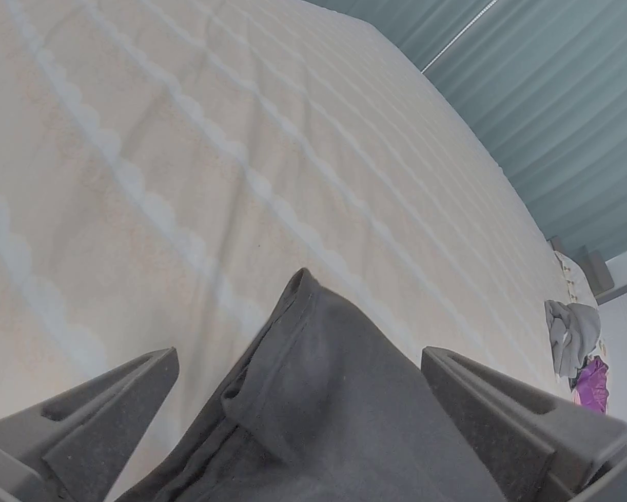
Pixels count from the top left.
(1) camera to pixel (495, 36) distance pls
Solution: Around 91.8 centimetres.
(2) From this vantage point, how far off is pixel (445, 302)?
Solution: Around 27.0 centimetres.
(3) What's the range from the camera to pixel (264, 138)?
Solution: Around 20.9 centimetres.
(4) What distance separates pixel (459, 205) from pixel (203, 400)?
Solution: Around 45.6 centimetres.
